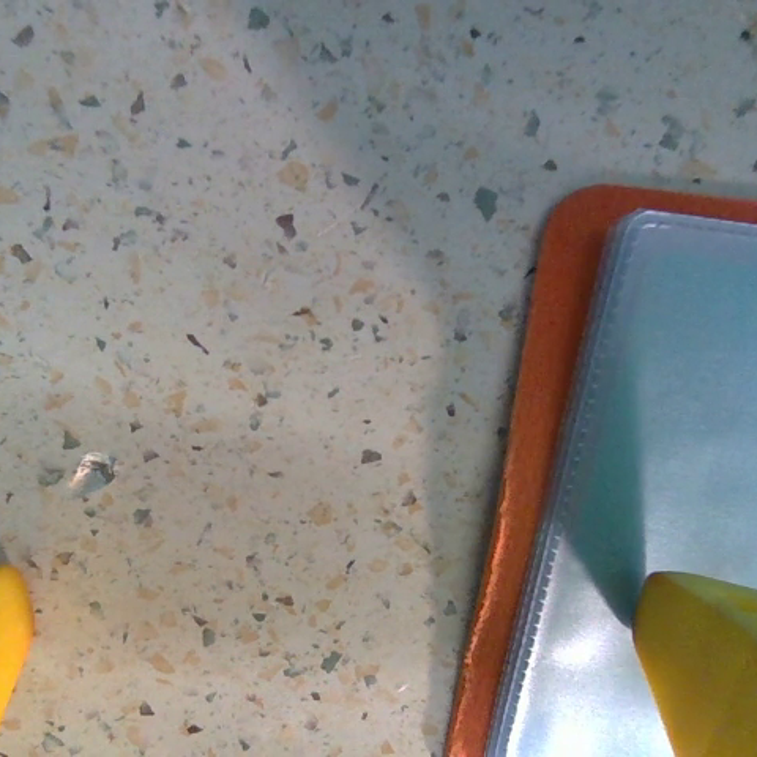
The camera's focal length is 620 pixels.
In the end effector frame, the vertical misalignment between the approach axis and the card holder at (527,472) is 0.018 metres up.
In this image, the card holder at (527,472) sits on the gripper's right.
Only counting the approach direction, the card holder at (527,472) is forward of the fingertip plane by 0.009 metres.
